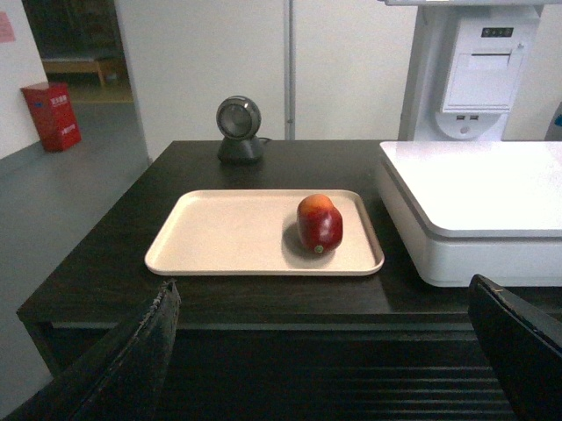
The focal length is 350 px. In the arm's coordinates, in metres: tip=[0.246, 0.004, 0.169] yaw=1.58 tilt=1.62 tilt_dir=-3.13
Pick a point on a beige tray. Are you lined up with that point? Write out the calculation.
Beige tray: at (217, 231)
Where the gripper would land if lowered vertically: below the picture
Offset right in the picture ≈ -0.111 m
Offset up in the picture ≈ 0.370 m
Picture right, in the arm's axes = (cos(yaw), sin(yaw)) = (cos(1.58), sin(1.58)) = (-0.009, 1.000)
Picture up, in the arm's axes = (-sin(yaw), cos(yaw)) = (-1.000, -0.009)
Move = offset right * picture right + offset up * picture up = -0.111 * (-0.009, 1.000) + 0.370 * (-1.000, -0.009) = (-0.369, -0.114) m
Goal = tip + move = (0.246, 0.004) + (-0.369, -0.114) = (-0.123, -0.110) m
Length of the move = sqrt((-0.369)^2 + (-0.114)^2) = 0.386 m
Lined up (within 0.02 m)? 0.386 >= 0.02, so no
